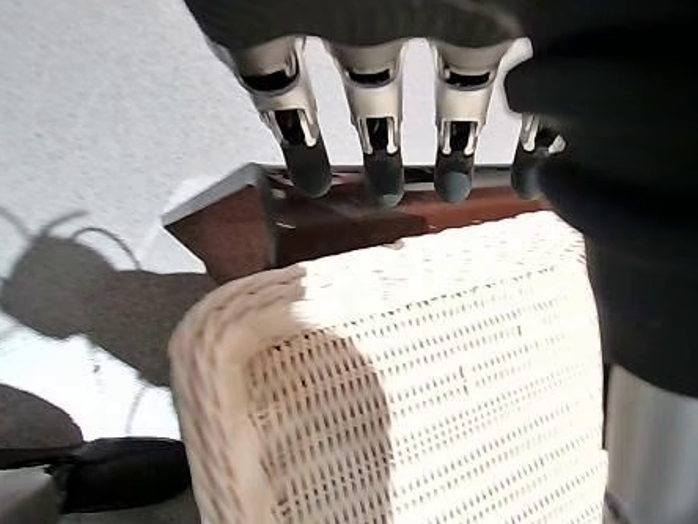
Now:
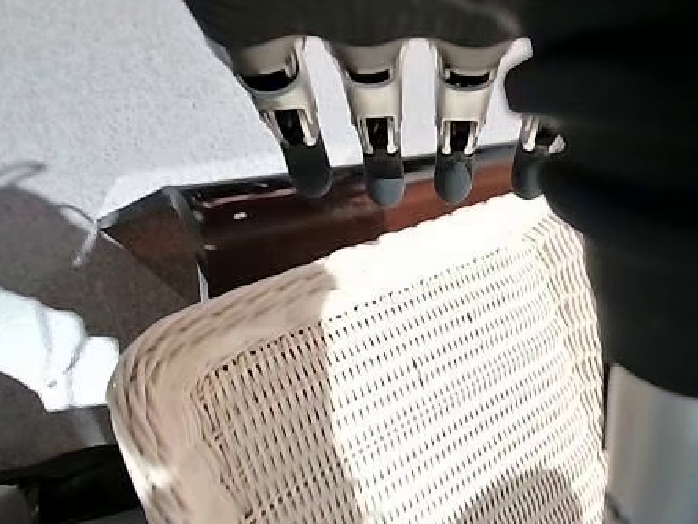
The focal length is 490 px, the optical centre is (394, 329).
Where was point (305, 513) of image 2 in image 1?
[338, 510]
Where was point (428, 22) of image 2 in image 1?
on the gripper
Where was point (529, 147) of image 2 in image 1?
on the gripper
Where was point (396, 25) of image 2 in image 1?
on the gripper
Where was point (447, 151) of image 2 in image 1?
on the gripper
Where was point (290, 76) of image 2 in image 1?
on the gripper
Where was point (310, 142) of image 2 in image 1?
on the gripper
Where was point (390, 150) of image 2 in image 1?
on the gripper
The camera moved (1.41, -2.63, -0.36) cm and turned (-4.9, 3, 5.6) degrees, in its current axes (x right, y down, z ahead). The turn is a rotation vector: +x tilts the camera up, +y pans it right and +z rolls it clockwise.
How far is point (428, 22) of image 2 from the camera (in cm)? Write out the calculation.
Same point in image 1: it moves with the camera, so can't triangulate
Estimated depth ≈ 7.0 cm
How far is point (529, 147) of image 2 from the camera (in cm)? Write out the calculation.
Same point in image 1: it moves with the camera, so can't triangulate
Estimated depth ≈ 14.4 cm
